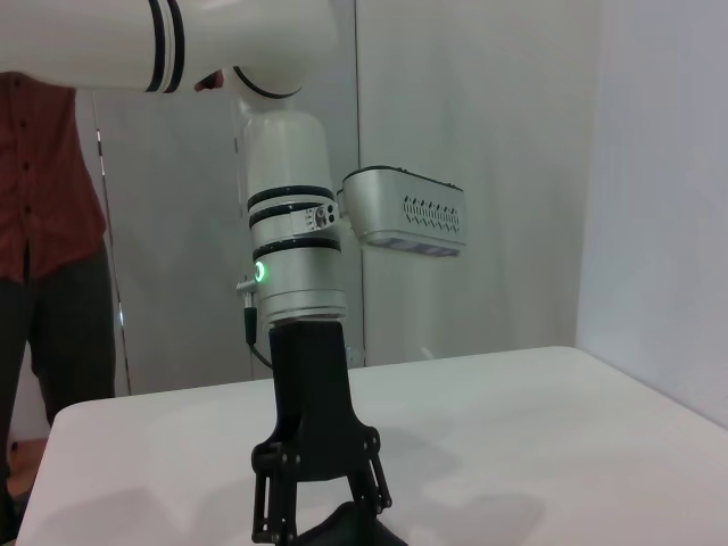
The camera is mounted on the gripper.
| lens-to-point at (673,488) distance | 53 centimetres |
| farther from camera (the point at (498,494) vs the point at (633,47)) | the point at (633,47) |
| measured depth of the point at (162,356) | 195 centimetres |
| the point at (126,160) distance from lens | 182 centimetres |
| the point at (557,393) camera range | 70 centimetres |
